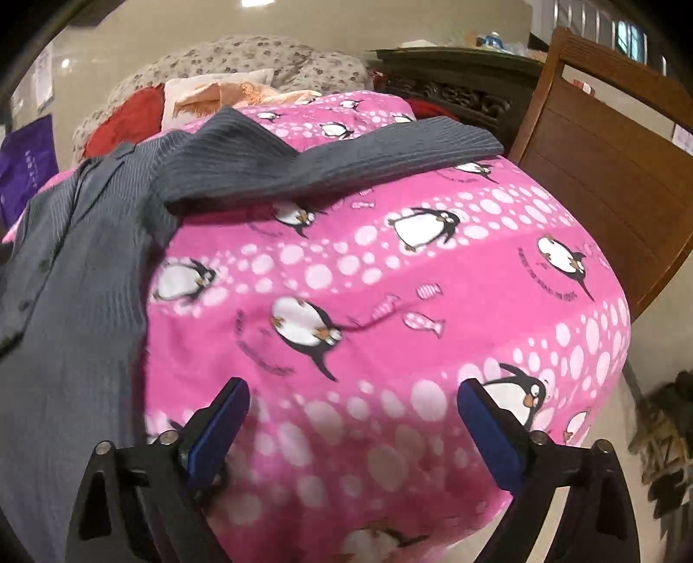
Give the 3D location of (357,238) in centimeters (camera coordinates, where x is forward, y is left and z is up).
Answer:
(20.2, -0.7, 5.1)

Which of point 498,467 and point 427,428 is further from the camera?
point 427,428

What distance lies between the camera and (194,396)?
0.395 feet

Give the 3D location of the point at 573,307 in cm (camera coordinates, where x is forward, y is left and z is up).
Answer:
(13.1, -15.1, -0.2)

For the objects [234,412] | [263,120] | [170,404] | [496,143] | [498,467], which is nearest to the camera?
[498,467]

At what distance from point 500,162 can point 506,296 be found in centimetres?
21.1

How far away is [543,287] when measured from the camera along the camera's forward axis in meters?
0.14

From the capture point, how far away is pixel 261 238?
0.695ft

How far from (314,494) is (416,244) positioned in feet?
0.54

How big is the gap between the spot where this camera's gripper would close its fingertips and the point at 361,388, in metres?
0.01

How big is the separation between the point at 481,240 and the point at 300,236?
142mm

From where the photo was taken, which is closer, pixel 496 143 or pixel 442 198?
pixel 442 198

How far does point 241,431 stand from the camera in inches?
4.48

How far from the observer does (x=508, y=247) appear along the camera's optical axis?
0.16m

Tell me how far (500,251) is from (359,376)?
12.6 cm

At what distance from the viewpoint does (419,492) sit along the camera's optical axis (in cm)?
10.5

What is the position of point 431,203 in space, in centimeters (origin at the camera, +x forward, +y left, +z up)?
(20.4, -6.9, 8.4)

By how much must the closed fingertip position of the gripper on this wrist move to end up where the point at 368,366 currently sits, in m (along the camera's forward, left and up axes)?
(0.011, -0.010, 0.003)

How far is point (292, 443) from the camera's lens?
0.11 metres

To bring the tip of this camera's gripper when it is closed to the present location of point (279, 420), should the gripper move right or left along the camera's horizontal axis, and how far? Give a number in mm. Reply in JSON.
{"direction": "left", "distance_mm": 35}

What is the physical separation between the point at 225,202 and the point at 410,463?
23.4cm

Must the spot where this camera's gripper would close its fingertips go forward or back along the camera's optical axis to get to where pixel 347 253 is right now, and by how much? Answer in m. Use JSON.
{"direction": "forward", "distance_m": 0.064}

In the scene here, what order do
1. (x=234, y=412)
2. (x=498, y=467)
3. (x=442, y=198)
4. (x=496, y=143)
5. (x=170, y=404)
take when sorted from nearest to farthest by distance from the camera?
(x=498, y=467) < (x=234, y=412) < (x=170, y=404) < (x=442, y=198) < (x=496, y=143)

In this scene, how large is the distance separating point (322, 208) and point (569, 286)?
8.55 inches

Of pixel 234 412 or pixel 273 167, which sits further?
pixel 273 167

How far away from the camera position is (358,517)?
3.70 inches

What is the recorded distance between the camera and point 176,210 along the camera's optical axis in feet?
0.68
